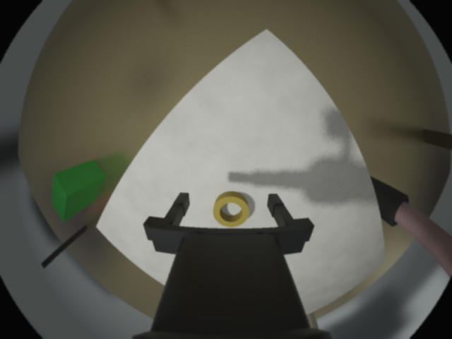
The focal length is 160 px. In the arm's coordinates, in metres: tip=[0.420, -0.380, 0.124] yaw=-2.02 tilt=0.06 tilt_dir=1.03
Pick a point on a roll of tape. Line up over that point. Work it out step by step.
Roll of tape: at (229, 218)
Going straight down, the gripper lands at: (231, 175)
Gap right in the picture ≈ -0.001 m
Gap up in the picture ≈ -0.064 m
Picture right, in the arm's axes = (cos(yaw), sin(yaw)) = (cos(-2.02), sin(-2.02)) = (-0.434, -0.901)
Picture up, in the arm's axes = (-sin(yaw), cos(yaw)) = (0.901, -0.434)
Move = gap right × picture right + gap up × picture up = -0.001 × (-0.434, -0.901) + (-0.064) × (0.901, -0.434) = (-0.057, 0.029) m
Goal = tip + move = (0.420, -0.380) + (-0.057, 0.029) = (0.363, -0.351) m
Length of the move = √((-0.057)² + 0.029²) = 0.064 m
Lined up to begin with (within 0.02 m)? 0.064 ≥ 0.02, so no
